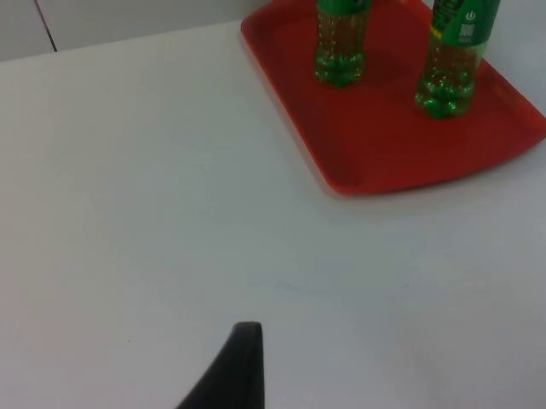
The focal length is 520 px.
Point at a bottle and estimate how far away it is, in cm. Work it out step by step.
Pixel: (461, 25)
Endpoints: (428, 49), (479, 62)
Apparent size = sqrt((479 - 428)^2 + (62 - 49)^2) = 53 px
Physical size: about 5.2 cm
Depth = focal length * physical size / apparent size = 520 * 5.2 / 53 = 51.0 cm
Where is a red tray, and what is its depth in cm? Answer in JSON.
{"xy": [368, 140], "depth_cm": 56.8}
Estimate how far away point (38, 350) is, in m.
0.421
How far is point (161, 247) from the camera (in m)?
0.485
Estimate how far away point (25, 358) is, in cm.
41.8
